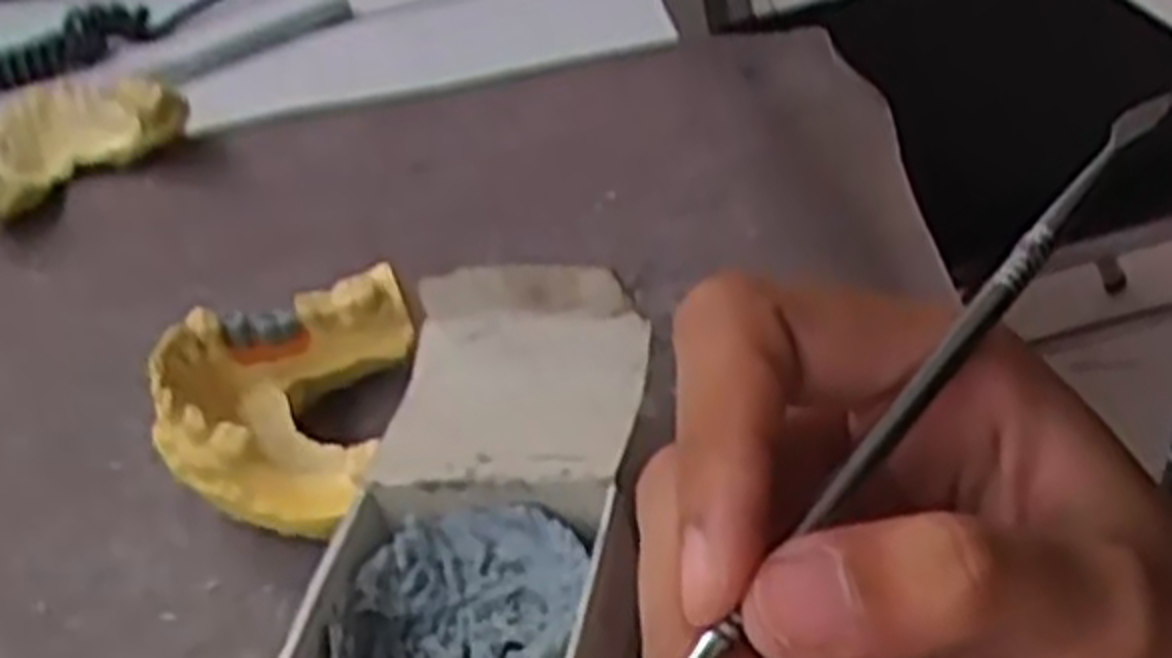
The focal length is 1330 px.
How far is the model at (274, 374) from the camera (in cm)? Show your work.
Edges: (310, 290), (308, 539)
Actual size: about 6.0 cm
Size in pixels = sqrt((310 - 308)^2 + (539 - 290)^2) = 249 px
Depth = focal length * actual size / size in pixels = 1330 * 6.0 / 249 = 32.0 cm
